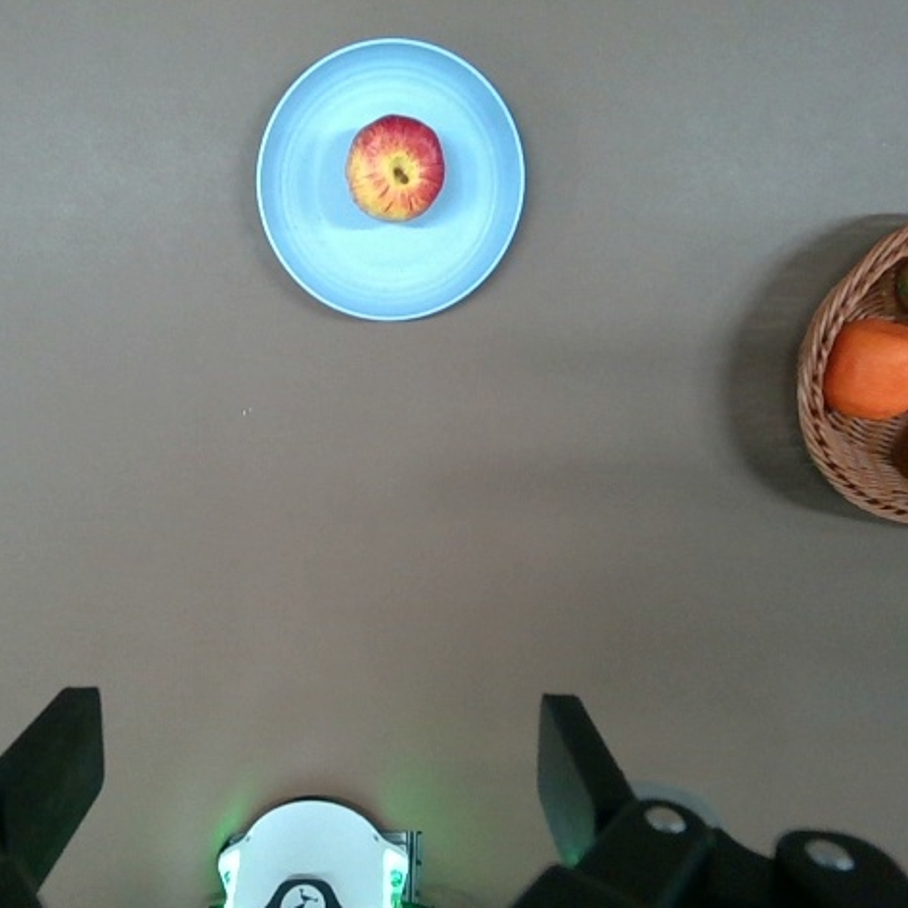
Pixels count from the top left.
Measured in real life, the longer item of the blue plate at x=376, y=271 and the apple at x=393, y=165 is the blue plate.
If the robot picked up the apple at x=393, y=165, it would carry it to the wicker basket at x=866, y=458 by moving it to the right in the frame.
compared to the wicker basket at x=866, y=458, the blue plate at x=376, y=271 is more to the left in this shot.
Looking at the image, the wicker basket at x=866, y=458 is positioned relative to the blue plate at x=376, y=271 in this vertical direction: down.
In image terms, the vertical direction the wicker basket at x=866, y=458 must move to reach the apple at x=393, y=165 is up.
